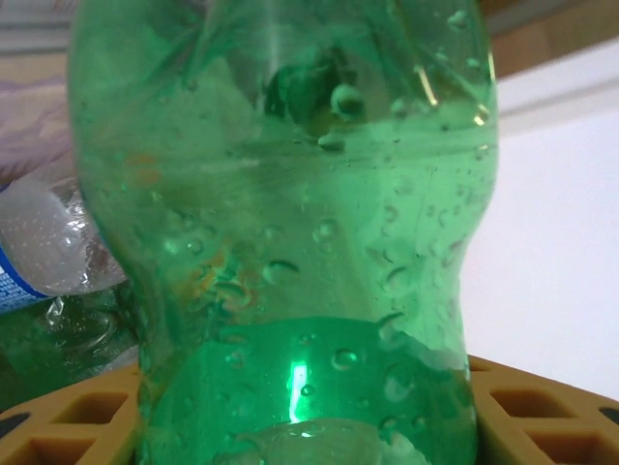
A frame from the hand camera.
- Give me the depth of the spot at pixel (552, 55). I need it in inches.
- 15.0 in
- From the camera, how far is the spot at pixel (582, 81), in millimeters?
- 378 mm
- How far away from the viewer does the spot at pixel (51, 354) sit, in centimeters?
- 19.8 cm
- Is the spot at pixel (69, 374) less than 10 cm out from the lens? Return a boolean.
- false
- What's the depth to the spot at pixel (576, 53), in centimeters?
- 37.0 cm
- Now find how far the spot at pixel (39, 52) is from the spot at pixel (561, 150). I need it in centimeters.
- 57.3 cm
